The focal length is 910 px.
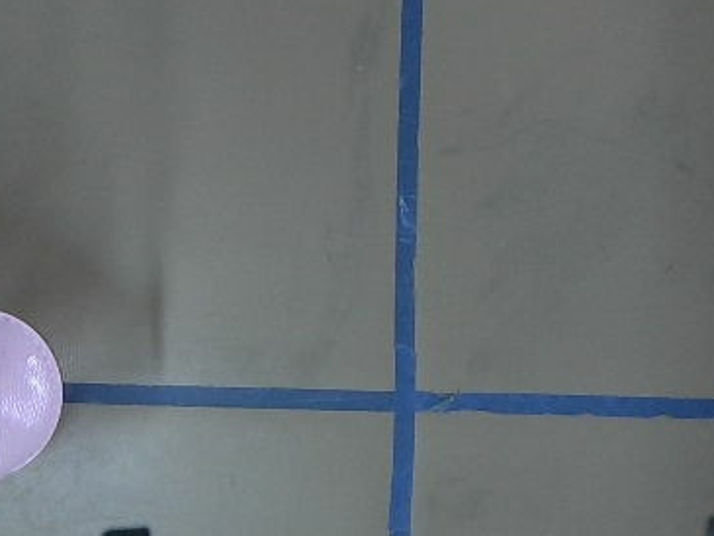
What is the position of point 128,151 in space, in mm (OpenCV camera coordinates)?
(-109, -55, 431)

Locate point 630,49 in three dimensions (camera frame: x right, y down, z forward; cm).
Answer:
(12.9, -10.2, 42.2)

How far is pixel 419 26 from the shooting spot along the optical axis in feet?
1.390

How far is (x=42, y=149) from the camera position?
1.416ft

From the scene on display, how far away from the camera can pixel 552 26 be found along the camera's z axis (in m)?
0.422

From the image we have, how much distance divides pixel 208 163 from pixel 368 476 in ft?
0.549

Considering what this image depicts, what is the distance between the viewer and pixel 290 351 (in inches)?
17.16

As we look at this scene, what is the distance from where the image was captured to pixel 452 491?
1.442 ft

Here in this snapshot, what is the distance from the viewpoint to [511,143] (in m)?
0.427

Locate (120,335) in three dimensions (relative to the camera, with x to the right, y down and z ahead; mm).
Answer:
(-113, 32, 437)

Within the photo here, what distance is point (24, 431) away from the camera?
0.392m

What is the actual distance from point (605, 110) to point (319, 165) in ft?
0.449

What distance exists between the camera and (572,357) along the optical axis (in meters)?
0.433

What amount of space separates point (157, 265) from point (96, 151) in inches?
2.41

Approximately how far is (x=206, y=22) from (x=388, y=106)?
0.312 feet

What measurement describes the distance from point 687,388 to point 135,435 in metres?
0.263

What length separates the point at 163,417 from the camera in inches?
17.30

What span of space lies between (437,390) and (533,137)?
0.419 ft
